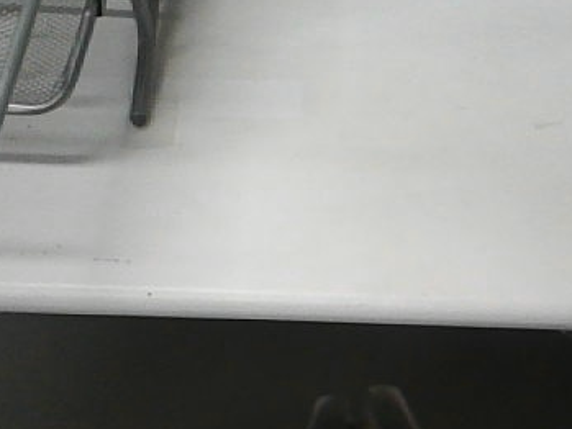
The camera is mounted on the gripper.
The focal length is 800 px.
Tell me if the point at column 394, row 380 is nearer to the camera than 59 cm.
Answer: No.
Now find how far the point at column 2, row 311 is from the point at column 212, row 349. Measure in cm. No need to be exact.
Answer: 79 cm.
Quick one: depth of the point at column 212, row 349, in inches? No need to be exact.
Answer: 48 in.
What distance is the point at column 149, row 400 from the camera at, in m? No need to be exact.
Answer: 1.19 m.
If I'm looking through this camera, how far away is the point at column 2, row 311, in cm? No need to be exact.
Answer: 44 cm.
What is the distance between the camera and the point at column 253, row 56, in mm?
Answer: 513 mm.
